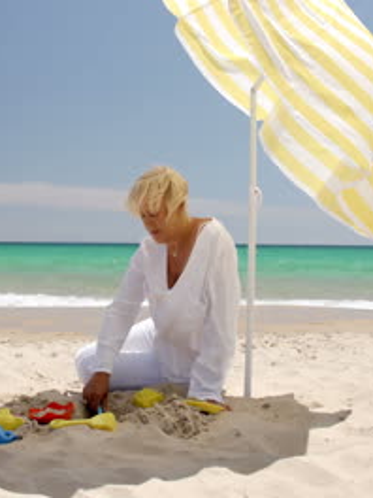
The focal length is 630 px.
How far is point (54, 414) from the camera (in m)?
3.19
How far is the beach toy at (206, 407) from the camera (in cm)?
316.2
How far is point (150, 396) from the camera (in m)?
3.28
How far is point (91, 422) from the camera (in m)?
2.96
